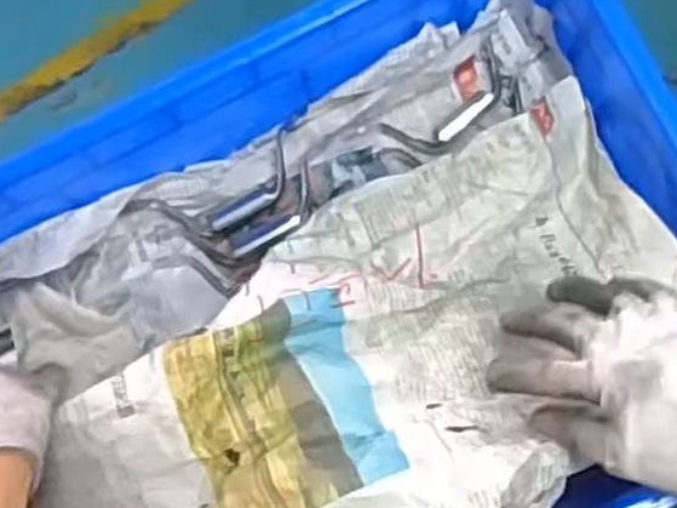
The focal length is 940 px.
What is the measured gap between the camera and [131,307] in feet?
2.077

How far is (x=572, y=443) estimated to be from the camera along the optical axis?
1.587 feet

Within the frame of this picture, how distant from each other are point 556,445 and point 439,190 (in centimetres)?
18.5

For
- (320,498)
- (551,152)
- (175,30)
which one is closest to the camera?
(320,498)

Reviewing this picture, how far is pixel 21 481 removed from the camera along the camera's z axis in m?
0.456

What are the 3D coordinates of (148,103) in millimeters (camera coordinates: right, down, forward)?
(-111, -87, 567)

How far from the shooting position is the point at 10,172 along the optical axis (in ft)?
1.842

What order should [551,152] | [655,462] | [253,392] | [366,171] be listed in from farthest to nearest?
[366,171] → [551,152] → [253,392] → [655,462]

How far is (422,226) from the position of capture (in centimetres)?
60.7

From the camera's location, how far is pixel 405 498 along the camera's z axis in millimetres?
481

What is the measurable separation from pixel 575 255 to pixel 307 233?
0.176m

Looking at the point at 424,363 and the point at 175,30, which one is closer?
the point at 424,363

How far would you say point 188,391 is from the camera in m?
0.525

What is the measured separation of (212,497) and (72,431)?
0.087 meters

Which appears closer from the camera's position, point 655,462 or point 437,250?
point 655,462

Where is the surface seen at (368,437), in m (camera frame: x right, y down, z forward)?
(0.017, 0.101, 0.510)

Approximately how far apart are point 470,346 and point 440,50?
0.203 m

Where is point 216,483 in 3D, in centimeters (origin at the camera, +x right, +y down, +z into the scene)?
(-6.9, 12.9, 52.2)

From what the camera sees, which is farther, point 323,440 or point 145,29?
point 145,29

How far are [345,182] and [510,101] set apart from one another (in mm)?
128

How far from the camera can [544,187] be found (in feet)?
1.953

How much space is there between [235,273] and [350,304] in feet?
0.353

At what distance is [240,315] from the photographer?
0.545m
